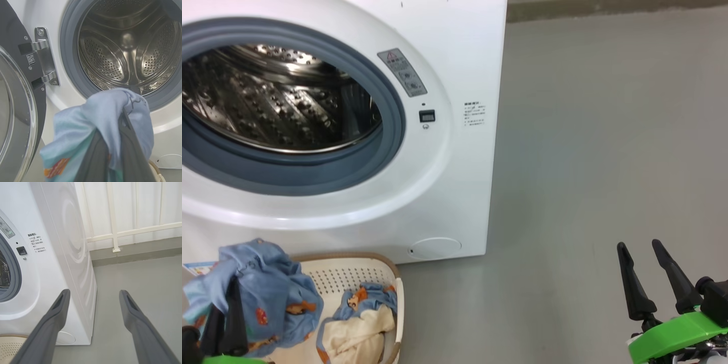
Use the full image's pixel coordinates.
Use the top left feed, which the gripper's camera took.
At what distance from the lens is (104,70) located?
0.653 meters

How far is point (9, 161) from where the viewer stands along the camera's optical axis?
0.227 m

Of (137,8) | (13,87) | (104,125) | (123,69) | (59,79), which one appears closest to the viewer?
(104,125)

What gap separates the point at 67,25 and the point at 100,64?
0.381 metres

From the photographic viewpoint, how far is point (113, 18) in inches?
19.54

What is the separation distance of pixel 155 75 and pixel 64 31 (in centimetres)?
49.6

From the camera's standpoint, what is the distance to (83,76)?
1.205ft

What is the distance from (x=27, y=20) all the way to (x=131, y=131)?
30.9 cm

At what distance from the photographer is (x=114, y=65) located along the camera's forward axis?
2.045ft

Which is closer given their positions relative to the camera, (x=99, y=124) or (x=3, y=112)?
(x=99, y=124)

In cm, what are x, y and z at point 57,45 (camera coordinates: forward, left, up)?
(29.9, 7.5, 10.2)

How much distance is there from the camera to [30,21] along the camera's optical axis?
28.0 cm

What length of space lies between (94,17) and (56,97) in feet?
1.216

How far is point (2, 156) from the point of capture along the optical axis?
0.240 m

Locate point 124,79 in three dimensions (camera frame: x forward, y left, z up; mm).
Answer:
(646, -179, 61)

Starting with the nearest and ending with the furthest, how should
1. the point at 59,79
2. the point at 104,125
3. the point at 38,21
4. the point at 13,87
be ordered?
the point at 104,125 < the point at 13,87 < the point at 38,21 < the point at 59,79

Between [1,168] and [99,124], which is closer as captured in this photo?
[99,124]

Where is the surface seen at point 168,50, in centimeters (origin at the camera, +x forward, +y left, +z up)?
(50.9, -35.0, 18.5)

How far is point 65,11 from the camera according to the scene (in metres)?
0.256

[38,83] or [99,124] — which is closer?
[99,124]

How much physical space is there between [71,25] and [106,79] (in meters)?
0.424

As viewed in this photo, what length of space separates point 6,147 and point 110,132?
0.245 meters

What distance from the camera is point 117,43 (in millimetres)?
559
